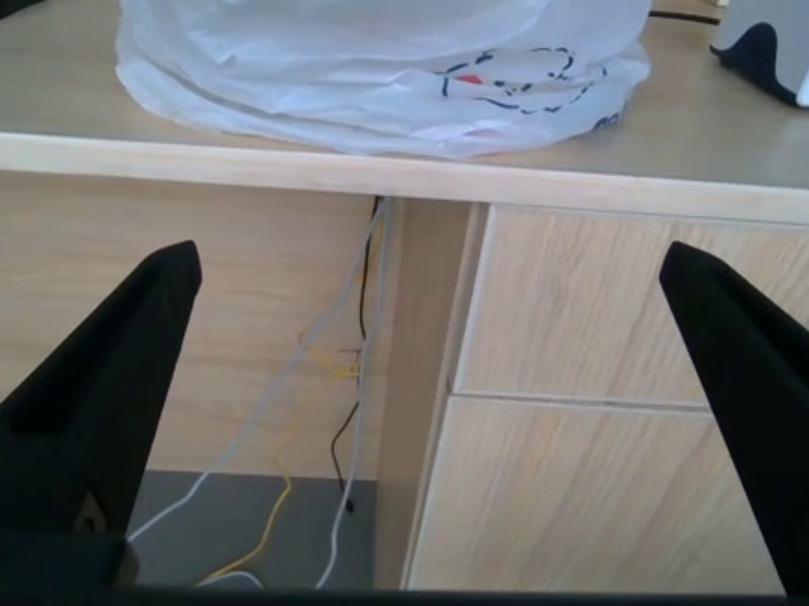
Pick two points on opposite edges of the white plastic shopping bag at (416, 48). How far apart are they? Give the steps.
Real size ≈ 25.9 cm
Edge pixels: (117, 48), (641, 48)
Apparent size = 641 - 117 = 524 px
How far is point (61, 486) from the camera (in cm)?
7.6
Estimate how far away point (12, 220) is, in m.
0.832
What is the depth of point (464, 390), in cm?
36.4
